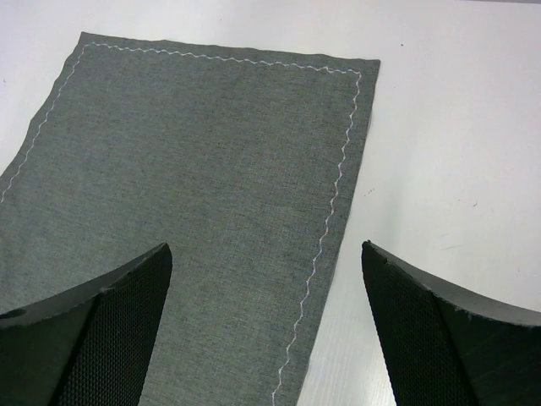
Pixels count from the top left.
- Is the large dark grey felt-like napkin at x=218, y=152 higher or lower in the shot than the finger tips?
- Higher
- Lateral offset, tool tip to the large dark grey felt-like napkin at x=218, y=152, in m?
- Left 0.060 meters
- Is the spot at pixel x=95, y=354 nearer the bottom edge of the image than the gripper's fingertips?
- Yes
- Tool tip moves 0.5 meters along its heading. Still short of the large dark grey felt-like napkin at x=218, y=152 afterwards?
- No
